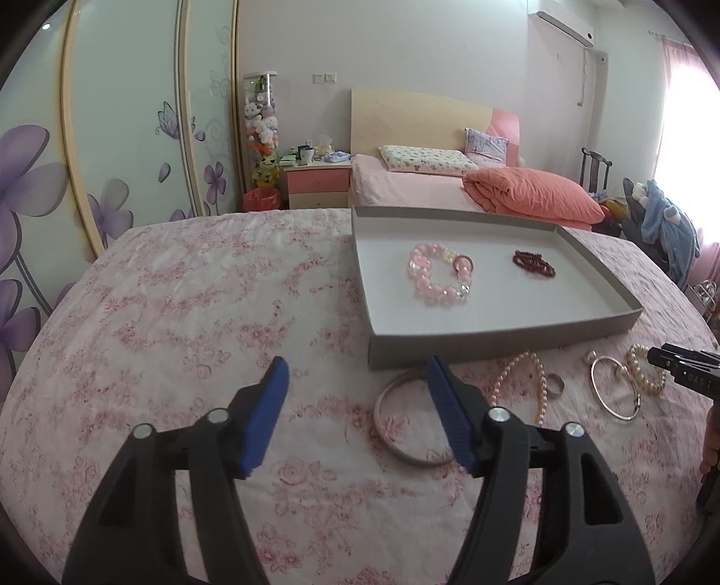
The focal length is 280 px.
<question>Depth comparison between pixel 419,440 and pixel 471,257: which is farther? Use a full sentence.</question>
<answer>Of pixel 419,440 and pixel 471,257, the more remote from the camera is pixel 471,257.</answer>
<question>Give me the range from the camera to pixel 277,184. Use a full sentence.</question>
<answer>From the look of it, pixel 277,184 is 74.3 in from the camera.</answer>
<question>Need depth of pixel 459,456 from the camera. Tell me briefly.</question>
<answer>The picture puts pixel 459,456 at a depth of 2.7 in.</answer>
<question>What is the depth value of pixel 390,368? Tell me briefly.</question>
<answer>Pixel 390,368 sits 7.2 in from the camera.</answer>
